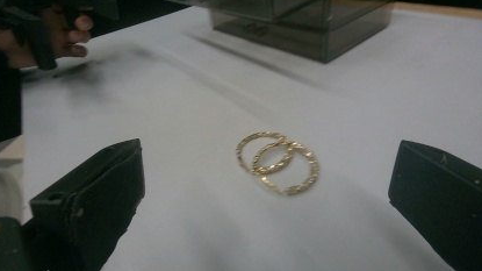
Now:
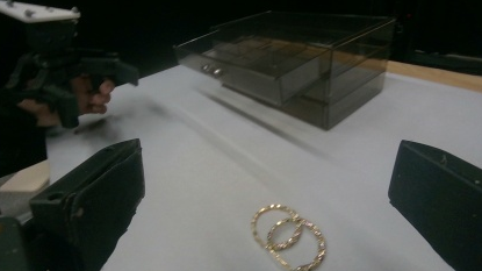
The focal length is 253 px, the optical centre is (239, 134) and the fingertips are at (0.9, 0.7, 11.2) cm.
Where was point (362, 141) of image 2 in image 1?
[365, 72]
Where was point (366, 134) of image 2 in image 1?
[369, 66]
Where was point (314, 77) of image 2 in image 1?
out of view
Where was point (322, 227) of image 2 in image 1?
[316, 150]
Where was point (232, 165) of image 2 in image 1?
[219, 99]
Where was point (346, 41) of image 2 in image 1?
out of view
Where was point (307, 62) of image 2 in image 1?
out of view
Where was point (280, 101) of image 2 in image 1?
[272, 17]
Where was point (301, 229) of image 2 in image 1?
[292, 153]
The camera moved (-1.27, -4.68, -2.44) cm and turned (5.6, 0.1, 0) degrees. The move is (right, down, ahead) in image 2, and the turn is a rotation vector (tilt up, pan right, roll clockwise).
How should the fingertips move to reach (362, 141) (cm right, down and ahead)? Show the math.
In image 1: (365, 72)
Lens distortion: small
With the camera's turn undone = (365, 72) rotated by (-5.6, -0.1, 0) degrees = (362, 98)
Disparity in y = 98 - 141 = -43 px
Pixels from centre = 98 - 134 = -36 px
Depth = (focal length · move down - pixels from centre · move ahead) / disparity = (253 · (-4.68) - (-36) · (-2.44)) / (-43) = (-1184.04 - 87.84) / (-43) = -1271.88 / (-43) = 29.6 cm
Right of the camera = (x - centre x) · depth / focal length = (362 - 239) · 29.6 / 253 = 14.4 cm
Down from the camera = (y - centre y) · depth / focal length = (141 - 134) · 29.6 / 253 = 0.8 cm
From the fingertips = (right, down, depth) - fingertips = (14.4, 0.8, 29.6) - (0.9, 0.7, 11.2) = (13.5, 0.1, 18.4) cm
If I closed now, would that point be between the fingertips? no
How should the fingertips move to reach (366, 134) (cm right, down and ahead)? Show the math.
In image 1: (369, 66)
Lens distortion: small
With the camera's turn undone = (369, 66) rotated by (-5.6, -0.1, 0) degrees = (366, 92)
Disparity in y = 92 - 134 = -42 px
Pixels from centre = 92 - 134 = -42 px
Depth = (focal length · move down - pixels from centre · move ahead) / disparity = (253 · (-4.68) - (-42) · (-2.44)) / (-42) = (-1184.04 - 102.48) / (-42) = -1286.52 / (-42) = 30.6 cm
Right of the camera = (x - centre x) · depth / focal length = (366 - 239) · 30.6 / 253 = 15.4 cm
Down from the camera = (y - centre y) · depth / focal length = (134 - 134) · 30.6 / 253 = 0.0 cm
From the fingertips = (right, down, depth) - fingertips = (15.4, 0.0, 30.6) - (0.9, 0.7, 11.2) = (14.5, -0.7, 19.4) cm
If I closed now, would that point be between the fingertips? no
